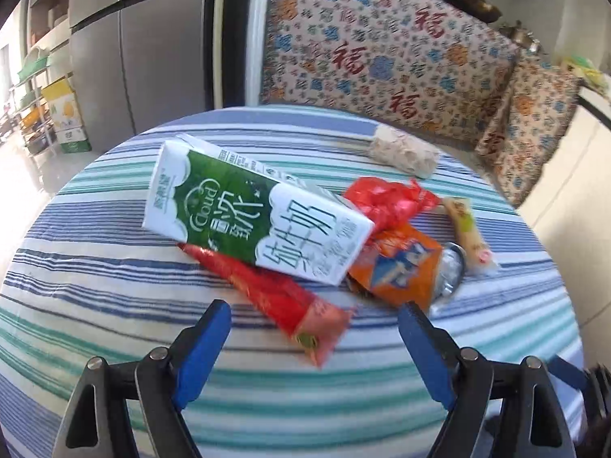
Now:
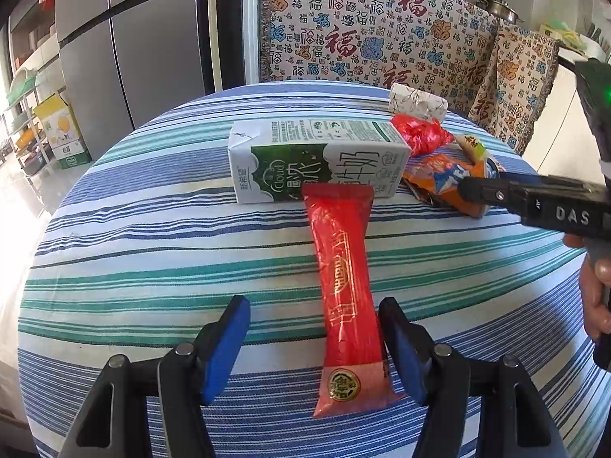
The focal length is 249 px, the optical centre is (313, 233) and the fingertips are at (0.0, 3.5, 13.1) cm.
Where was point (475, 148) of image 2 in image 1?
[460, 219]
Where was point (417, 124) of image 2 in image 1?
[384, 190]
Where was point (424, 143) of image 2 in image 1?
[392, 213]
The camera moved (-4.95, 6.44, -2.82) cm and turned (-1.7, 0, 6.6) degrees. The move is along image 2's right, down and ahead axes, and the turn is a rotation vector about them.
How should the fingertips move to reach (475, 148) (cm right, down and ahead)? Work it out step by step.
In image 1: (460, 219)
Lens distortion: too large to triangulate
Estimated depth ≈ 23.4 cm
Right of the camera ≈ 18.9 cm
Down from the camera ≈ -9.9 cm
From the fingertips = (right, down, depth) − fingertips = (18.9, -9.9, 23.4) − (0.0, 3.5, 13.1) = (18.9, -13.4, 10.3) cm
Is that point where the fingertips would close? no
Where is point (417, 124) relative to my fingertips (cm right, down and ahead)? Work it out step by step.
In image 1: (384, 190)
Lens distortion: too large to triangulate
Estimated depth ≈ 21.2 cm
Right of the camera ≈ 10.2 cm
Down from the camera ≈ -10.6 cm
From the fingertips = (right, down, depth) − fingertips = (10.2, -10.6, 21.2) − (0.0, 3.5, 13.1) = (10.2, -14.1, 8.1) cm
Is that point where the fingertips would close? no
